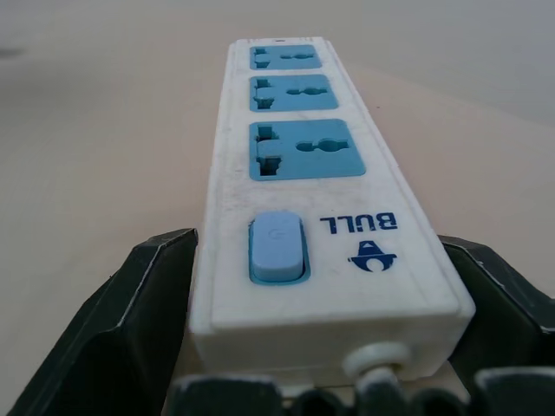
Give the depth of point (365,315) relative to the camera. (in centimetres) Answer: ~6.4cm
Give the depth of point (295,127) relative to the camera. (in centimetres) Answer: ~11.0cm
Give the depth of point (365,287) relative to the camera. (in centimetres) Answer: ~6.8cm
Give the depth of point (282,88) relative to the camera. (in centimetres) Answer: ~13.0cm
Give the depth of point (310,263) relative to the camera. (in centimetres) Answer: ~7.2cm
Give the depth of point (312,141) relative to the camera. (in centimetres) Answer: ~10.3cm
What's the camera's distance to point (88,318)? (in centimetres) Answer: ~6.0cm
